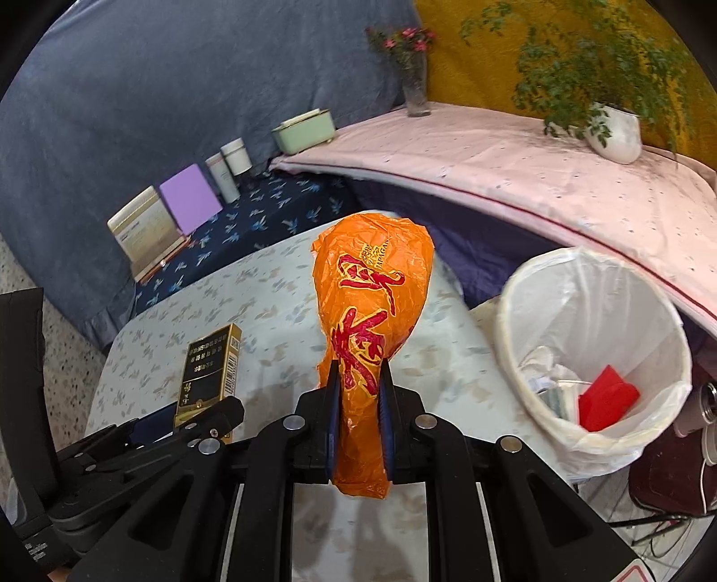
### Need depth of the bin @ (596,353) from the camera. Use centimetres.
30.7 centimetres

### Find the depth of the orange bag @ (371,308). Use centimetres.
11.4 centimetres

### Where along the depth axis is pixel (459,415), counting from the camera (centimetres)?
20.0 centimetres

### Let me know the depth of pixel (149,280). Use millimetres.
655 millimetres

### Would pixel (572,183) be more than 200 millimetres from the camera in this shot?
yes

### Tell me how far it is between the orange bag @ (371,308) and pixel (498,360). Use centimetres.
17.1 centimetres

